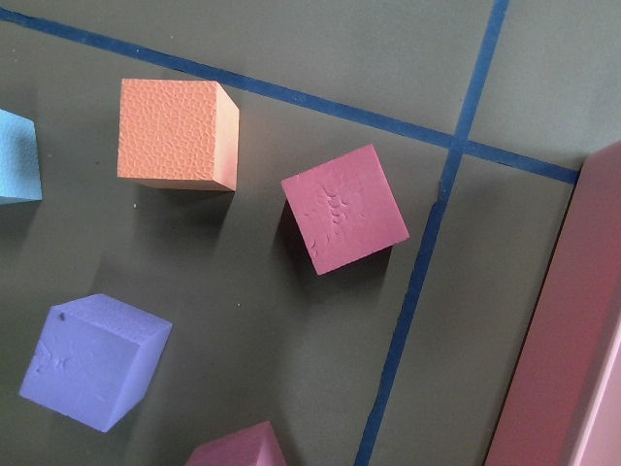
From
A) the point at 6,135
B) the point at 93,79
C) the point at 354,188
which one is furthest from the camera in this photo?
the point at 93,79

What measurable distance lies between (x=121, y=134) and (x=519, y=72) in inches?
10.75

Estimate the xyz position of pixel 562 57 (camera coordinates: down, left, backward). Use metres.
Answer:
(-0.124, -0.178, -0.318)

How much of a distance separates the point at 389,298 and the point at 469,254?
6.5 centimetres

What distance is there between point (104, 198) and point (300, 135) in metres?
0.15

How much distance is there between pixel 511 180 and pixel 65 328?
0.31 m

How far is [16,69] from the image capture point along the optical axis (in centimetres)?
33.6

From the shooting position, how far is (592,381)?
230 millimetres

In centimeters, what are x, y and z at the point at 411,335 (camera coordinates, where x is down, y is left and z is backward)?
(7.5, -7.2, -32.3)

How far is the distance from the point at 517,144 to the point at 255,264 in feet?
0.68

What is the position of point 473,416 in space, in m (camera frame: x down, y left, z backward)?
(0.133, -0.116, -0.321)

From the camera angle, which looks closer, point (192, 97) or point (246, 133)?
point (192, 97)

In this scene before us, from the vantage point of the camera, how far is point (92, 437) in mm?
333

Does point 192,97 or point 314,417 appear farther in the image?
point 314,417

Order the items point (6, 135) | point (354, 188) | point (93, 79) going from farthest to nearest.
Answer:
point (93, 79), point (6, 135), point (354, 188)

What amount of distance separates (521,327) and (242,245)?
20.9cm

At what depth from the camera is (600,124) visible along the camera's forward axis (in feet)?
1.04

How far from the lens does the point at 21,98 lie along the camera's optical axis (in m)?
0.34

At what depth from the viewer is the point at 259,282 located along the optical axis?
328mm

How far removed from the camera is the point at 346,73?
12.79 inches

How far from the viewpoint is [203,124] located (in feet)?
0.88

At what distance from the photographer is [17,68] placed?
0.34 meters

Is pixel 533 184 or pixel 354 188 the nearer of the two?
pixel 354 188
